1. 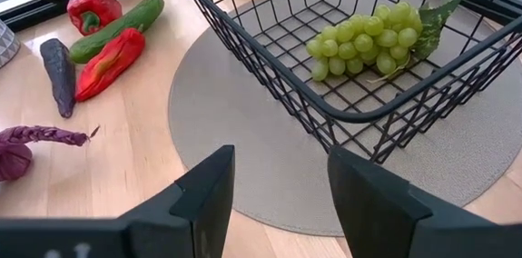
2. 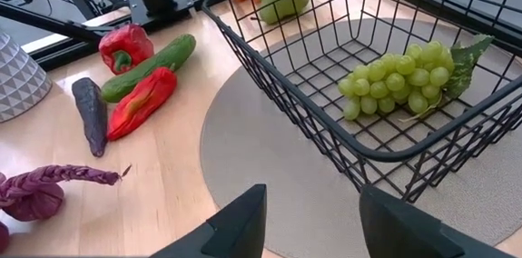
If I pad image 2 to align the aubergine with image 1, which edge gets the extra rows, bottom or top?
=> bottom
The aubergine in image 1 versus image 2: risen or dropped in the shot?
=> risen
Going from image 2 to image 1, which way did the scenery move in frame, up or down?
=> up
